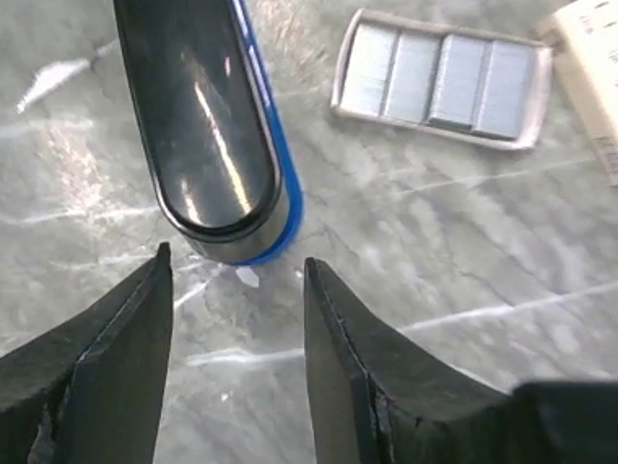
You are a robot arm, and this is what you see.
To be level with the blue stapler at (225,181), the gripper must still advance 7 millimetres.
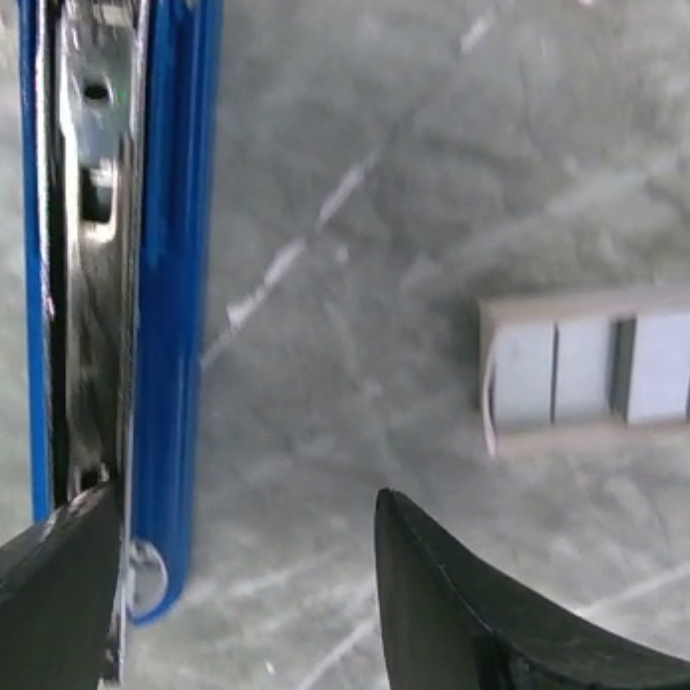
To be level with the blue stapler, the gripper must still advance 37 millimetres.
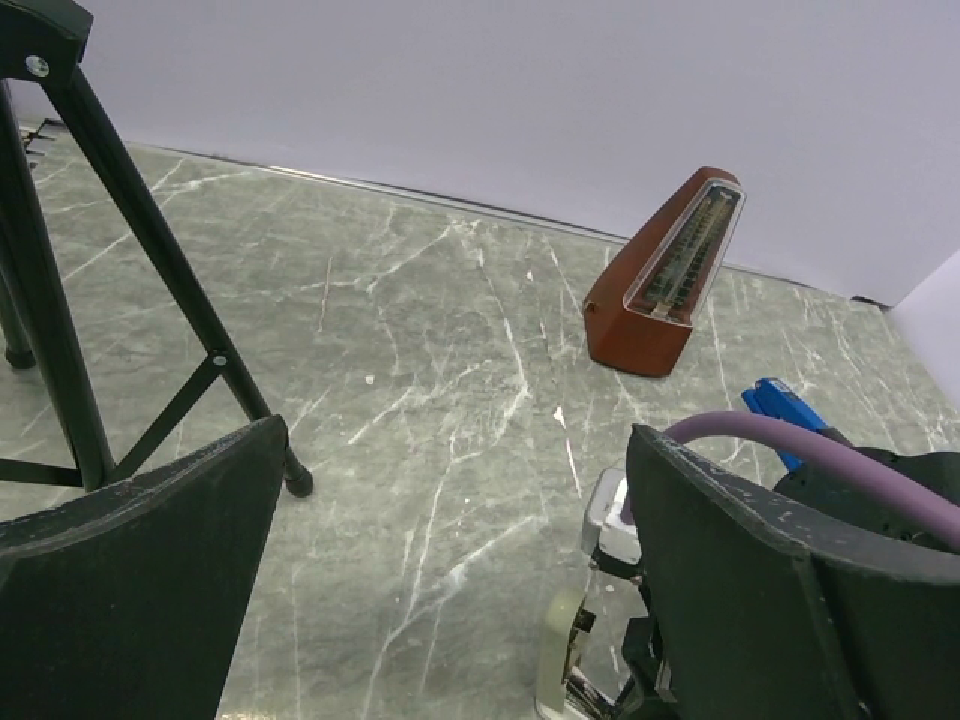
To be level with the tripod, the gripper must still advance 101 millimetres.
